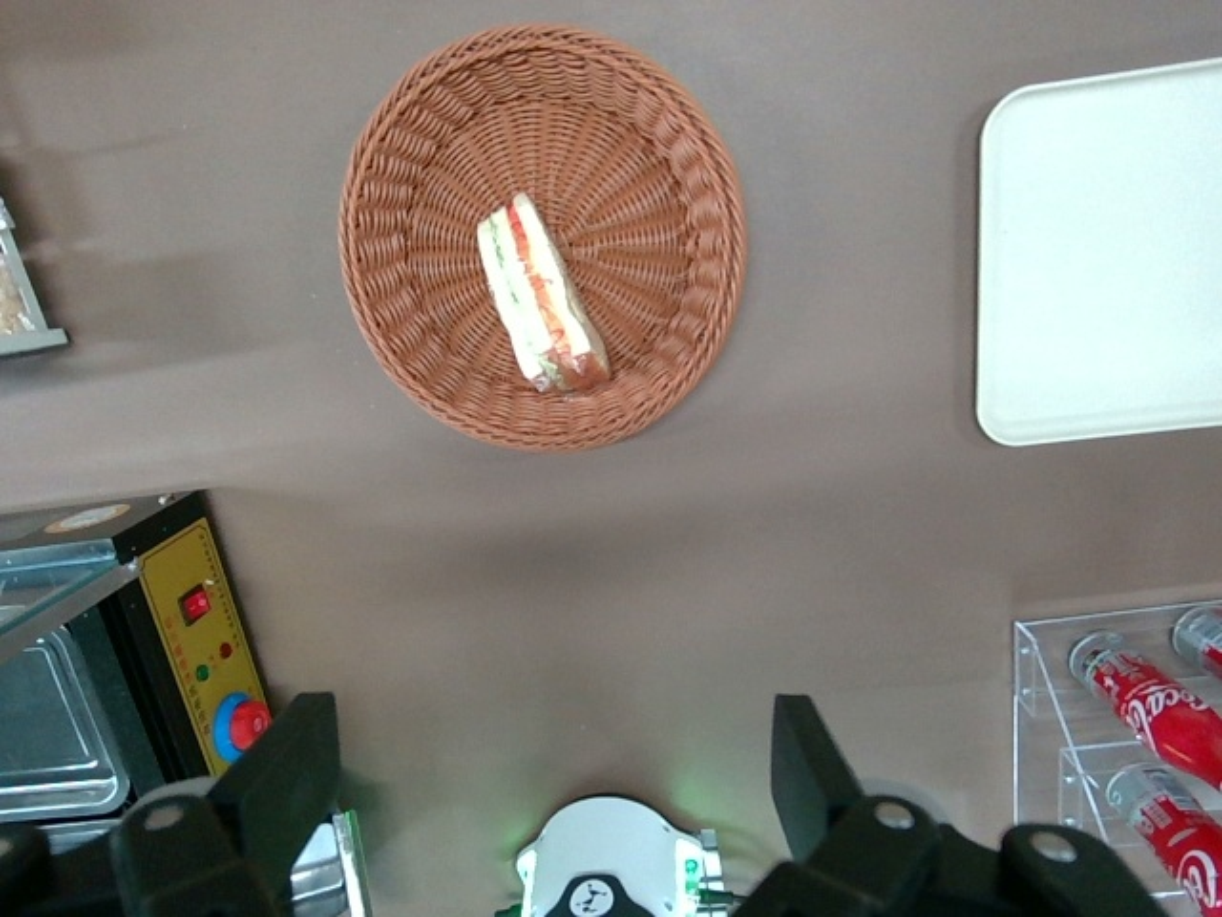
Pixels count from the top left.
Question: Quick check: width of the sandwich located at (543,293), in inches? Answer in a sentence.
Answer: The real-world width of the sandwich located at (543,293) is close to 2.1 inches.

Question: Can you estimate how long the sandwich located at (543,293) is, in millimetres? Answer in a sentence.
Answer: Lengthwise, the sandwich located at (543,293) comes in at around 139 millimetres.

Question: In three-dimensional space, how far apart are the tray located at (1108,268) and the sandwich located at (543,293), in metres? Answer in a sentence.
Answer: The distance from the tray located at (1108,268) to the sandwich located at (543,293) is 0.428 metres.

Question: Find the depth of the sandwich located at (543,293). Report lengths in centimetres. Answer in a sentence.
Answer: The estimated depth of the sandwich located at (543,293) from the camera is 50.7 centimetres.

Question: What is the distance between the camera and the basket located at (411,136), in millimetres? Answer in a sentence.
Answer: Measured from the camera, the basket located at (411,136) is 537 millimetres away.

